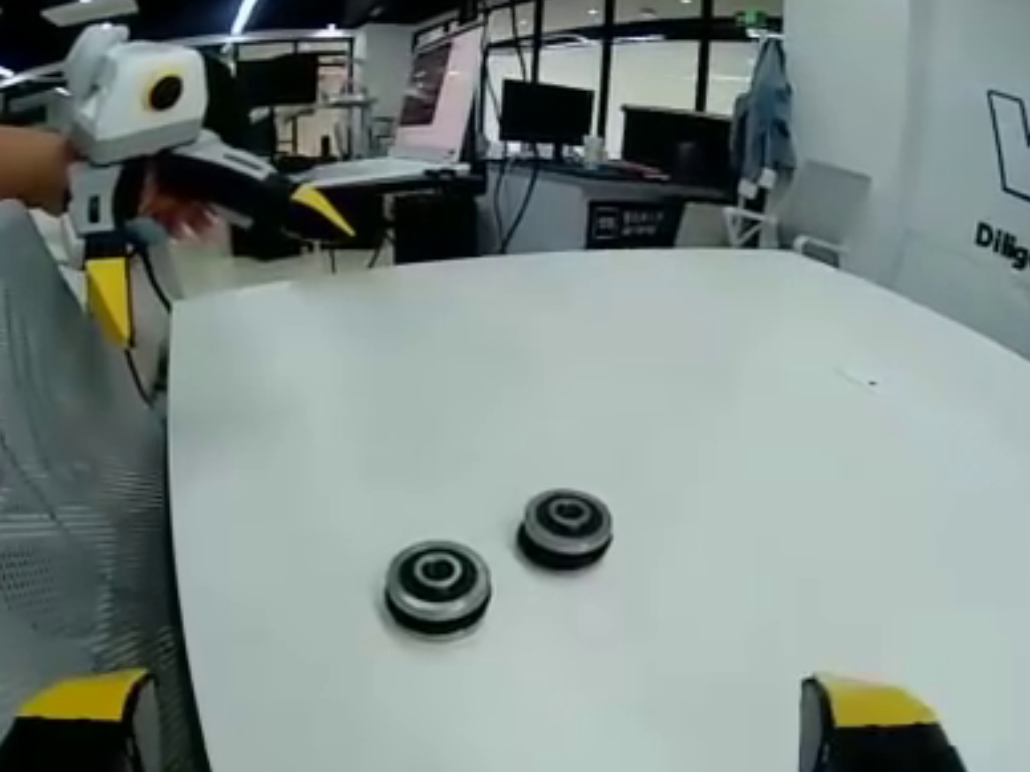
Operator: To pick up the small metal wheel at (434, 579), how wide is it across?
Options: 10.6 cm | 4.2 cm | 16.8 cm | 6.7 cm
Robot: 4.2 cm
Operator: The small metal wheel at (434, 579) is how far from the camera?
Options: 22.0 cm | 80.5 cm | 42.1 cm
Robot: 22.0 cm
